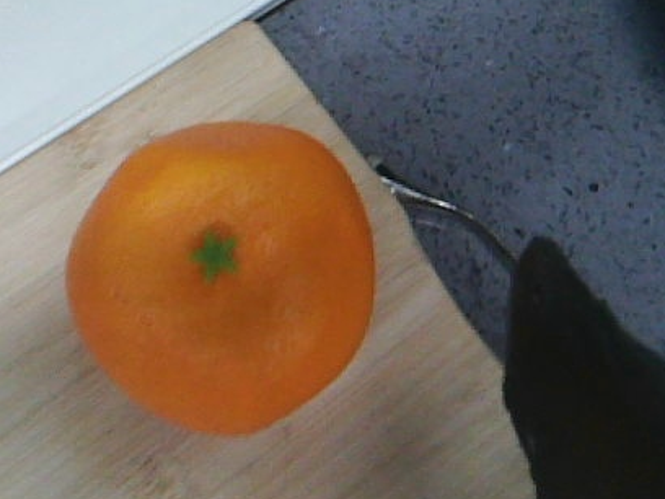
Determine whether the orange is narrower than 10 cm.
(a) No
(b) Yes
-> b
Looking at this photo, what's the depth of the orange?
(a) 4 cm
(b) 38 cm
(c) 18 cm
(d) 8 cm
-> c
